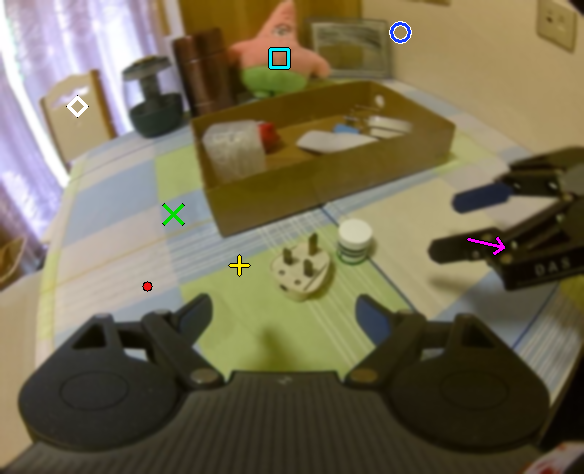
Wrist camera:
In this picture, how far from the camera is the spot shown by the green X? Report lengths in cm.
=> 32.0cm.
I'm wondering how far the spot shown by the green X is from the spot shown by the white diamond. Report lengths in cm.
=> 103.0cm.
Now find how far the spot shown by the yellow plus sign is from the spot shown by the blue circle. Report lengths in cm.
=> 69.0cm.
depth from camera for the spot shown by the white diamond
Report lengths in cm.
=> 81.5cm.
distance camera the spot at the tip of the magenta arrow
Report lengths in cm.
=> 11.5cm.
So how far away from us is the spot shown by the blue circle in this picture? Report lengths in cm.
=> 51.4cm.
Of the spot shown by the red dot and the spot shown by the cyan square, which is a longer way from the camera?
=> The spot shown by the cyan square.
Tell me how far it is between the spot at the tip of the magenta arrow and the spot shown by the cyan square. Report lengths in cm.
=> 52.9cm.
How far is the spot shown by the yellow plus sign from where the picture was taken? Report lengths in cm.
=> 26.0cm.
